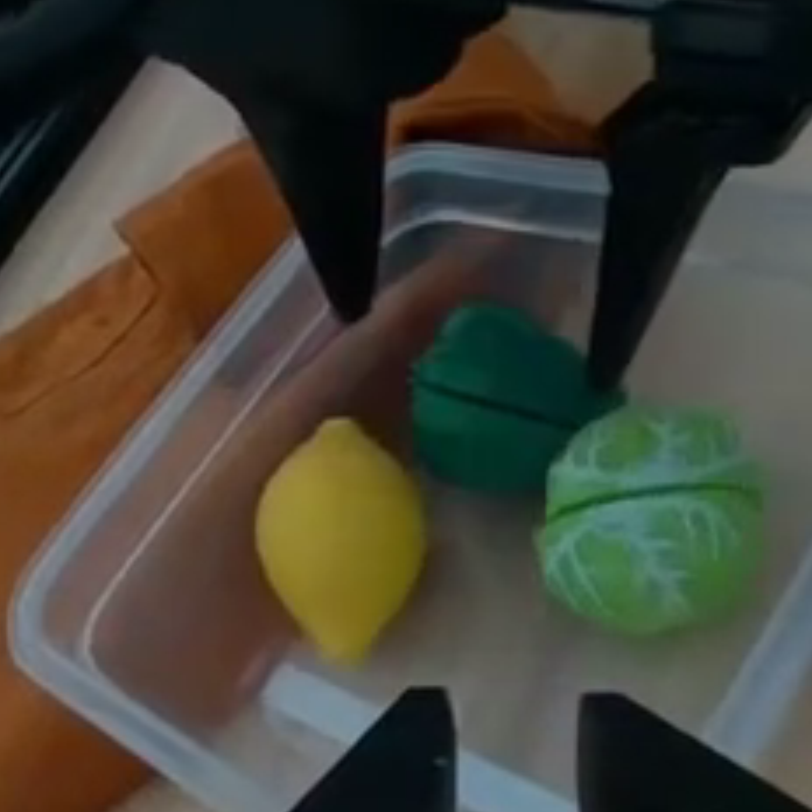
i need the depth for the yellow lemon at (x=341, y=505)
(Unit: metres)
It's 0.279 metres away.
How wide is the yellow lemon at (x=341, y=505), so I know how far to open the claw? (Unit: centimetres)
4.7 centimetres, roughly.
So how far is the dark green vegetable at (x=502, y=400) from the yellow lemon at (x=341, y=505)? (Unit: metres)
Close to 0.047 metres.
